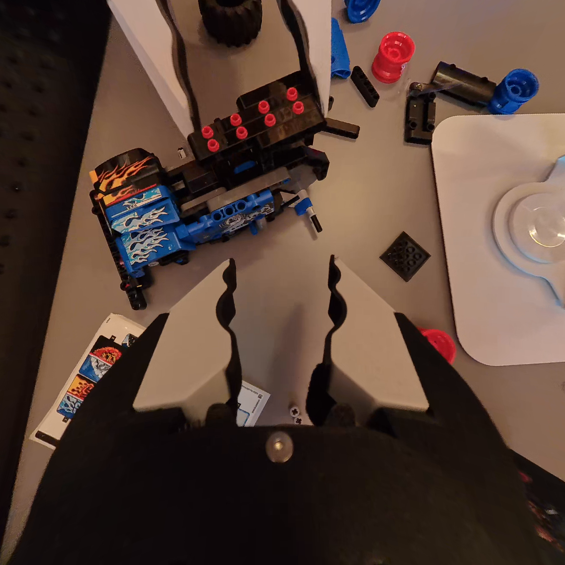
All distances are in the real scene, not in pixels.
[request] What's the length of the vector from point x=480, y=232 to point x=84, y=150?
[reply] Approx. 35.6cm.
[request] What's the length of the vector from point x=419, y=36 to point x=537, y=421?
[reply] Approx. 36.9cm.
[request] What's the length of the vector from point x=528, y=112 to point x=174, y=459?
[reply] Approx. 37.5cm.
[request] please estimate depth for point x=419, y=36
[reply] Approx. 23.5cm.
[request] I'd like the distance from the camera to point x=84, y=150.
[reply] Approx. 20.8cm.
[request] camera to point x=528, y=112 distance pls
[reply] Approx. 22.9cm.
